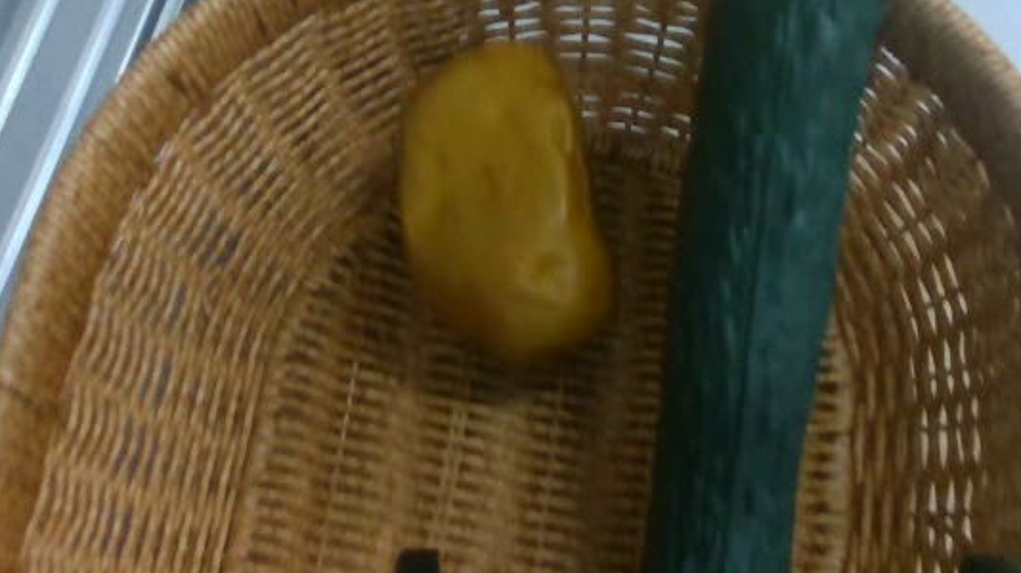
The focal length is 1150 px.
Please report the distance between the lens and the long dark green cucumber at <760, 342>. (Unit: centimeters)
~27 cm
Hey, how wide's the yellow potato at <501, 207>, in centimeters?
~5 cm
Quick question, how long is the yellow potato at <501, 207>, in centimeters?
~9 cm
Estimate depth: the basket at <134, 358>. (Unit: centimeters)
~32 cm
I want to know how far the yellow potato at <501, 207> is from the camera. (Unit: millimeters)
~314 mm
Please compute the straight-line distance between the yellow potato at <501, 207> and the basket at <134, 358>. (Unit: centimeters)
~11 cm
